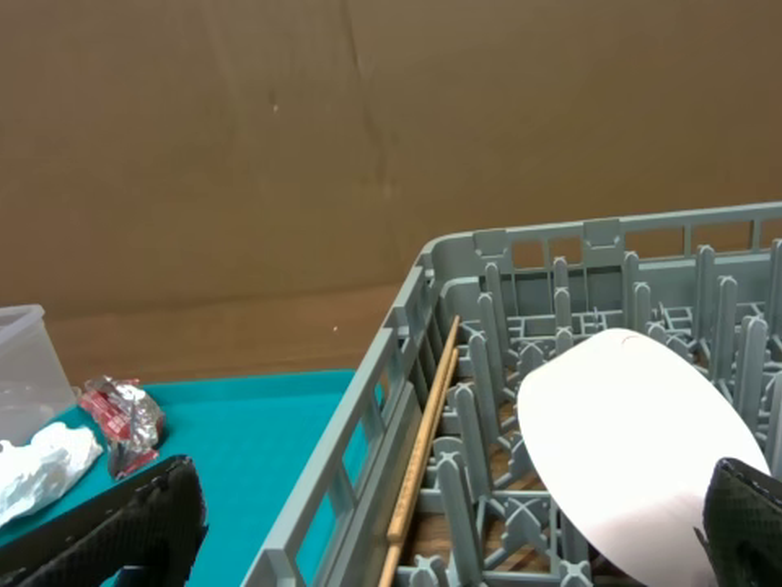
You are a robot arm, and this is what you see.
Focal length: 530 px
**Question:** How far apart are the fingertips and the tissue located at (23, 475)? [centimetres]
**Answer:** 40.9 centimetres

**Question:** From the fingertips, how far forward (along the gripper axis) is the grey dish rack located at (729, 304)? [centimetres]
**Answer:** 25.0 centimetres

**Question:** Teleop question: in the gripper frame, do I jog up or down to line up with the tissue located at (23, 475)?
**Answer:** Down

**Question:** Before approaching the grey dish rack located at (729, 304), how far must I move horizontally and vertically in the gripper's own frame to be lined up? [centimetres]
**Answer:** Right: 18.6 centimetres, then down: 8.4 centimetres

